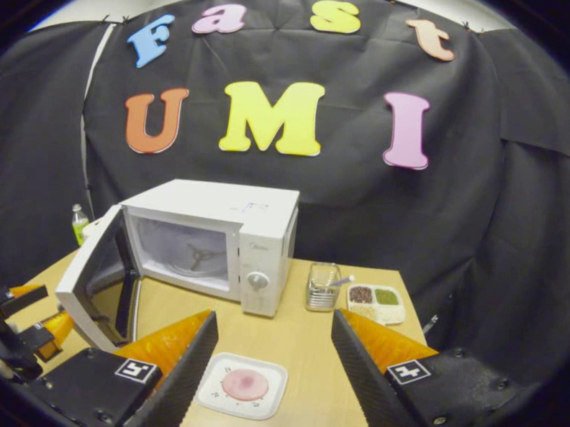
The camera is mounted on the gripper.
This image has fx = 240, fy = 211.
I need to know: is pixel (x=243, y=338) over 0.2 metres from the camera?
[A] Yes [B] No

A

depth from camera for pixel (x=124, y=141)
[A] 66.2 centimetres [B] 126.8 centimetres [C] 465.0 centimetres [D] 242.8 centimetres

A

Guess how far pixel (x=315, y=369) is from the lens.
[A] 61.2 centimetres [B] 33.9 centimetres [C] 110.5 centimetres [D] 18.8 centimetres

B

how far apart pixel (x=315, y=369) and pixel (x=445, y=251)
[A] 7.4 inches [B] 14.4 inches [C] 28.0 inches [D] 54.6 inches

C

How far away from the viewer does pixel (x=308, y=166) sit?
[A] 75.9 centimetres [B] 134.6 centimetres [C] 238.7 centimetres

A

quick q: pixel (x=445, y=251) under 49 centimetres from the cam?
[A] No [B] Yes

A

